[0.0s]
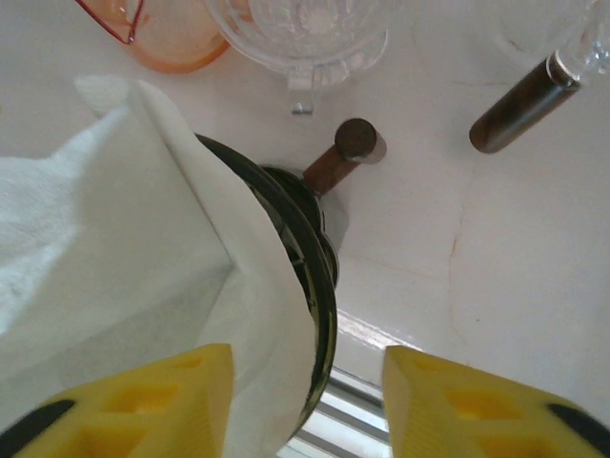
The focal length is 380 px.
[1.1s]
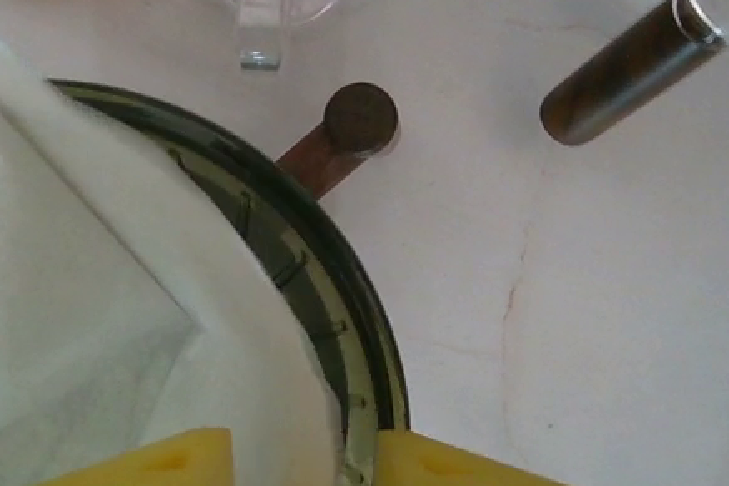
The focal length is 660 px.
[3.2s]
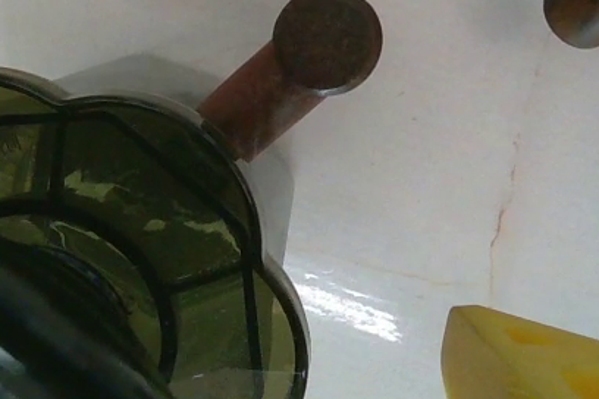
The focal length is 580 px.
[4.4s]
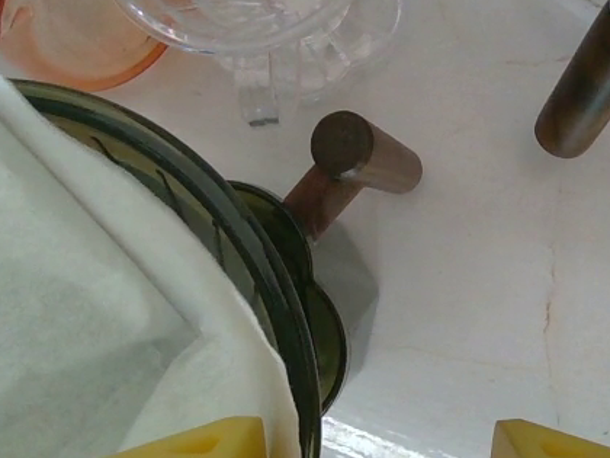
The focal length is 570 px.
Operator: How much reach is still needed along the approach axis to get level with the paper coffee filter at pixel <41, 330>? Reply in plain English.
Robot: The along-axis distance from the fingertips to the paper coffee filter at pixel <41, 330> works out to 1.7 cm.
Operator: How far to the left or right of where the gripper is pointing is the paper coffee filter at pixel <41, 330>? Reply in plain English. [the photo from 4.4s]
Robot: The lateral move that lines the hand up with the paper coffee filter at pixel <41, 330> is 6.3 cm left.
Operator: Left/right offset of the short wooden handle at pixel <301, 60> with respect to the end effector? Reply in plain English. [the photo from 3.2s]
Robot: The lateral offset of the short wooden handle at pixel <301, 60> from the gripper fingertips is 0.5 cm right.
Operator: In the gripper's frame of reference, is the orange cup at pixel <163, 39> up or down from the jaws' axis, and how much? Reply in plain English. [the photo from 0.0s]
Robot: In the wrist view, the vertical jog that puts the tool tip in line with the orange cup at pixel <163, 39> is 7.4 cm up.
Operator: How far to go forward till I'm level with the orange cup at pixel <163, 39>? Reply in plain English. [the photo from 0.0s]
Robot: The along-axis distance from the fingertips to the orange cup at pixel <163, 39> works out to 23.1 cm.
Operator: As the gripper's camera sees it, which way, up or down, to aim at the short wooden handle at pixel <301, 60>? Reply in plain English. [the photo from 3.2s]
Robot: To line up on the short wooden handle at pixel <301, 60>, the camera view shows the gripper should go up.
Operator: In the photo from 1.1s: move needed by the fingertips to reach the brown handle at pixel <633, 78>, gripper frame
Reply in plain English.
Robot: To land the fingertips on the brown handle at pixel <633, 78>, translate the gripper 9.5 cm right, 2.6 cm up and 11.9 cm forward.
